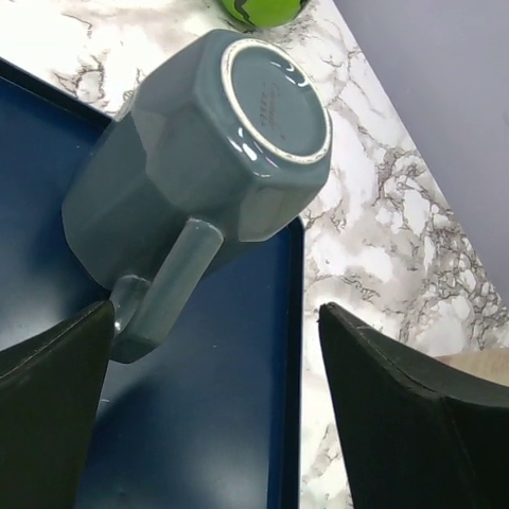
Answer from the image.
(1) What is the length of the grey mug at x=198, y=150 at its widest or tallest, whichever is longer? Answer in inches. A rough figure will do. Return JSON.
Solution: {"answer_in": 5}
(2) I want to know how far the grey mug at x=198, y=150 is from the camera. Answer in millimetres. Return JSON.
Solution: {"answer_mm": 121}
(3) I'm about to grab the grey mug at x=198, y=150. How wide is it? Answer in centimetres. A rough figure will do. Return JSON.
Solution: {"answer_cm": 6}
